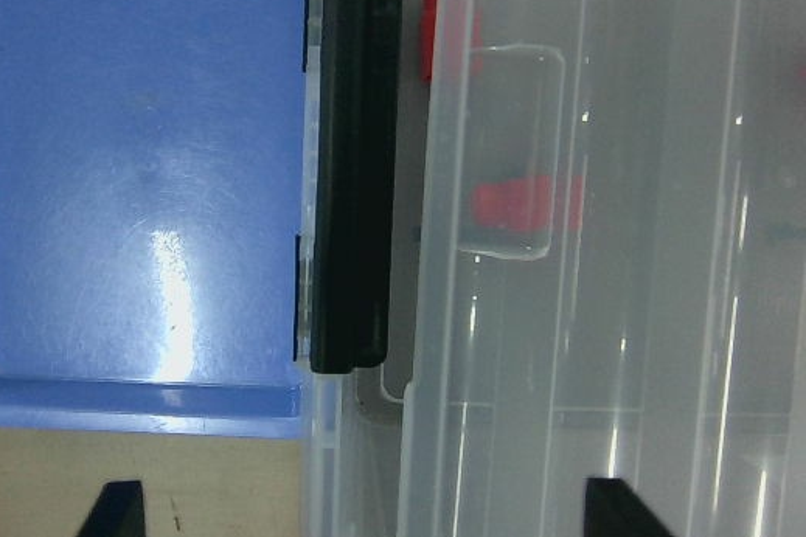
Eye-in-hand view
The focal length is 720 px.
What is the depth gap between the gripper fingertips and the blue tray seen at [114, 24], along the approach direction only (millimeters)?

Approx. 309mm.

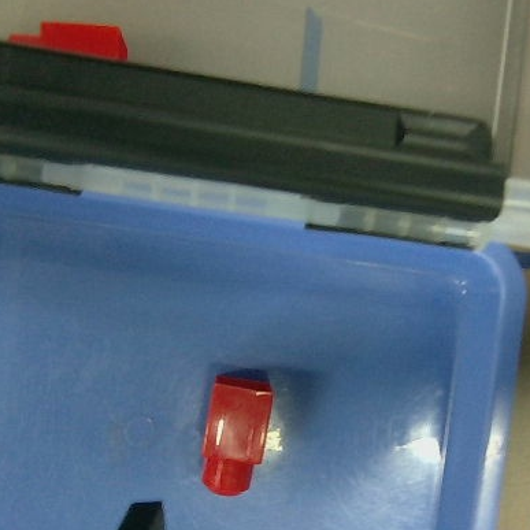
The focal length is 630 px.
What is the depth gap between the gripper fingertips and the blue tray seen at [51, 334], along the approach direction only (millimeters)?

Approx. 178mm.

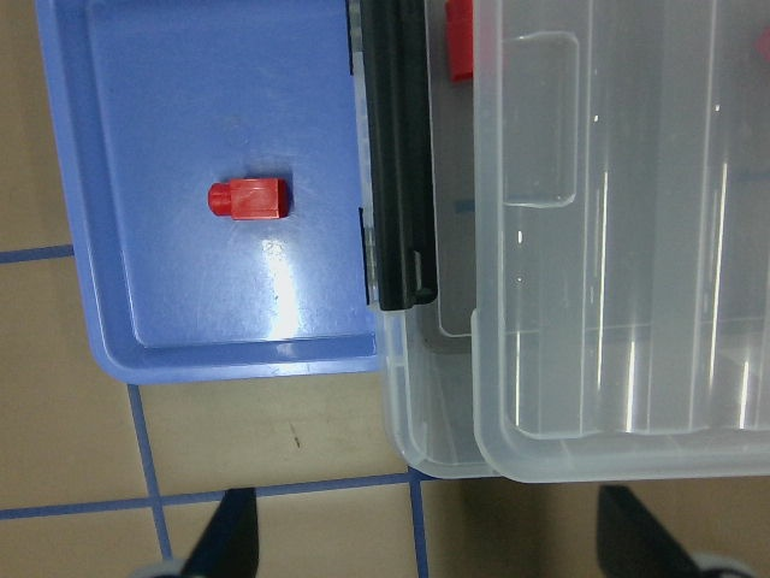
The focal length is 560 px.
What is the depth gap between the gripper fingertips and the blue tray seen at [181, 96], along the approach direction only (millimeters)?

Approx. 299mm.

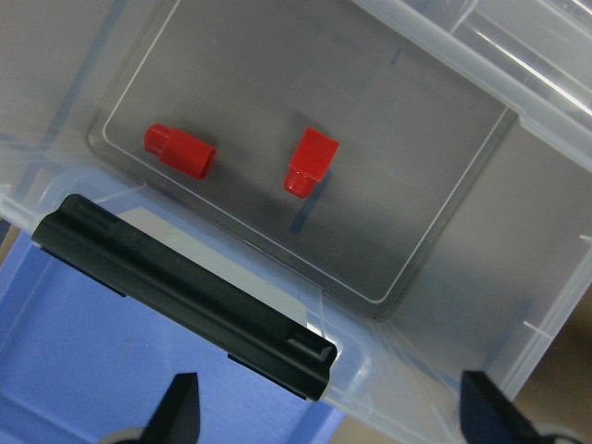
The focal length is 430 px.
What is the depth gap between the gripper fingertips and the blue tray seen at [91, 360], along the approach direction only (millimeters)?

Approx. 239mm.

